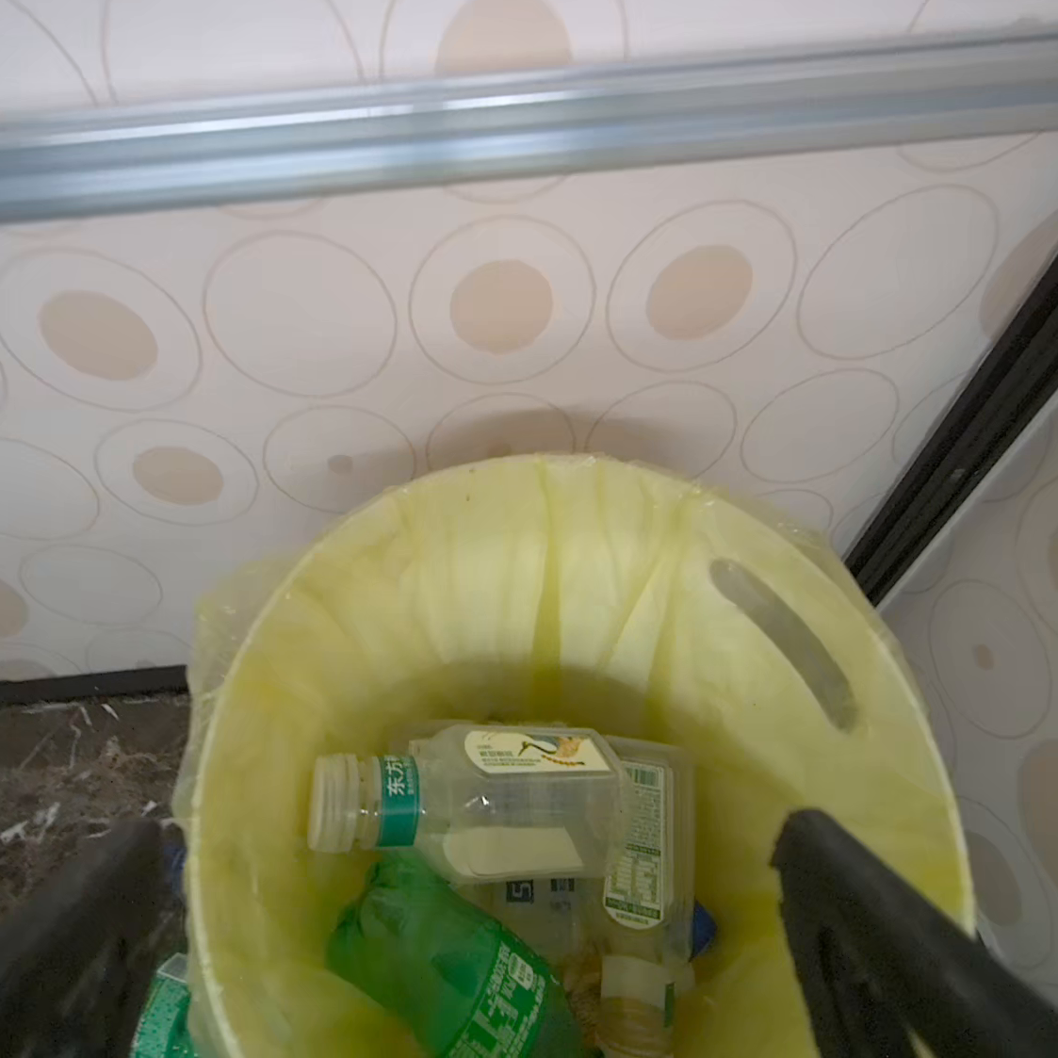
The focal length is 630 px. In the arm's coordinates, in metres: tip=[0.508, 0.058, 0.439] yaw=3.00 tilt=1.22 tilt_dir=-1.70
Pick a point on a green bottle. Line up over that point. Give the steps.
Green bottle: pixel (419, 946)
Going straight down, the gripper lands at: (496, 1025)
Gap right in the picture ≈ -0.036 m
Gap up in the picture ≈ 0.027 m
Picture right, in the arm's axes = (cos(yaw), sin(yaw)) = (cos(3.00), sin(3.00)) = (-0.990, 0.141)
Picture up, in the arm's axes = (-sin(yaw), cos(yaw)) = (-0.141, -0.990)
Move = gap right · picture right + gap up · picture up = -0.036 · (-0.990, 0.141) + 0.027 · (-0.141, -0.990) = (0.032, -0.032) m
Goal = tip + move = (0.508, 0.058) + (0.032, -0.032) = (0.540, 0.026) m
Length of the move = √(0.032² + (-0.032)²) = 0.045 m
Lined up before the move (within 0.02 m)? 0.045 ≥ 0.02, so no
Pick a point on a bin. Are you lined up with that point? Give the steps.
Bin: pixel (532, 589)
Going straight down, the gripper lands at: (496, 1025)
Gap right in the picture ≈ 0.029 m
Gap up in the picture ≈ 0.185 m
Picture right, in the arm's axes = (cos(yaw), sin(yaw)) = (cos(3.00), sin(3.00)) = (-0.990, 0.141)
Picture up, in the arm's axes = (-sin(yaw), cos(yaw)) = (-0.141, -0.990)
Move = gap right · picture right + gap up · picture up = 0.029 · (-0.990, 0.141) + 0.185 · (-0.141, -0.990) = (-0.055, -0.179) m
Goal = tip + move = (0.508, 0.058) + (-0.055, -0.179) = (0.453, -0.121) m
Length of the move = √((-0.055)² + (-0.179)²) = 0.187 m
Lined up (within 0.02 m)? 0.187 ≥ 0.02, so no
